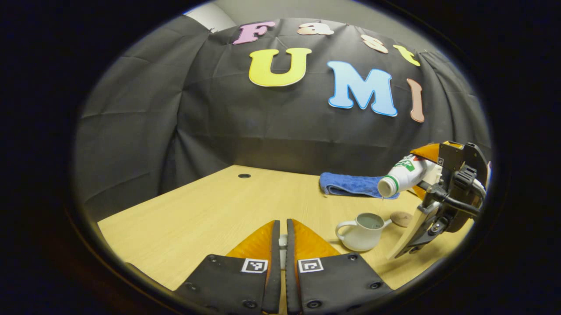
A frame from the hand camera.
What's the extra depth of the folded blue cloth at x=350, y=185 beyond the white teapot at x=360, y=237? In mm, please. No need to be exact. About 327 mm.
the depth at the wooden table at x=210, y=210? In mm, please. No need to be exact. It's about 331 mm away.
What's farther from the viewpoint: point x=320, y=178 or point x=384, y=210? The farther one is point x=320, y=178.
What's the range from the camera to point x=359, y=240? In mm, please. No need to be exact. It's roughly 193 mm from the lens.
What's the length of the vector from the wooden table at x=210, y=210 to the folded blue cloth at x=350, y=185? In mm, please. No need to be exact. It comes to 508 mm.
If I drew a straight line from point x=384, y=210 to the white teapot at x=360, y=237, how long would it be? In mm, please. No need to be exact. About 259 mm apart.
